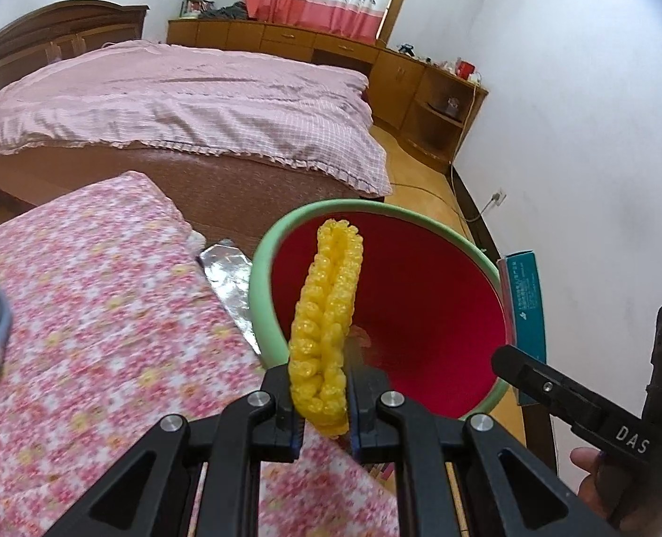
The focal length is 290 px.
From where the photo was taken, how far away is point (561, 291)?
856 millimetres

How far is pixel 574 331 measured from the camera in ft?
2.429

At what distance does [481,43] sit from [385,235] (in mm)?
2667

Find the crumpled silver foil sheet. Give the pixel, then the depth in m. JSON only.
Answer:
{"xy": [230, 274], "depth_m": 0.486}

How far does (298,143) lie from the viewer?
582 mm

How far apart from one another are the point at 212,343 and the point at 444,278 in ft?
0.860

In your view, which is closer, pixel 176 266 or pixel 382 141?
pixel 176 266

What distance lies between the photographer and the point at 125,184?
0.263 metres

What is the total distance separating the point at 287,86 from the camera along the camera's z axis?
888 millimetres

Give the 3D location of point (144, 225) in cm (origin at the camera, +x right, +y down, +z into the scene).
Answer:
(-17.4, -4.0, 22.9)

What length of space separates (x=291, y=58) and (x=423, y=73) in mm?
1263

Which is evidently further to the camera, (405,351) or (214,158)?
(214,158)

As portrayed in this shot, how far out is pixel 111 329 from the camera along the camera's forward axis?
0.509 feet

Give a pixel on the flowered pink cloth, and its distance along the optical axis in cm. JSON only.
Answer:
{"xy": [112, 316], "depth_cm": 16.2}

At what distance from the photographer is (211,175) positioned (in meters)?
0.582

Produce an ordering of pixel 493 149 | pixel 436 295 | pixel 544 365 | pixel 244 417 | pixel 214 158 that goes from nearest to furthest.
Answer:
1. pixel 244 417
2. pixel 544 365
3. pixel 436 295
4. pixel 214 158
5. pixel 493 149

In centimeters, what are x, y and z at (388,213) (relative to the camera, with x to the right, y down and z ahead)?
(6.3, -6.1, 31.1)

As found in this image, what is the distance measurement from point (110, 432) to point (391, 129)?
2837mm

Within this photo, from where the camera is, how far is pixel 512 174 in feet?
4.214
